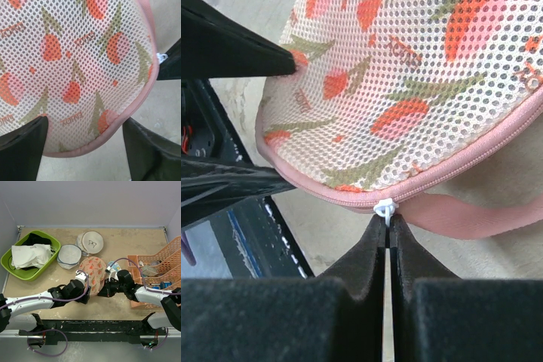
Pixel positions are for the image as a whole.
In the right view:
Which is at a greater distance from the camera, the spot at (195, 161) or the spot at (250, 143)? The spot at (250, 143).
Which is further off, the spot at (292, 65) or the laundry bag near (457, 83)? The spot at (292, 65).
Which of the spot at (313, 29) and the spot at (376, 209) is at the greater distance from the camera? The spot at (313, 29).
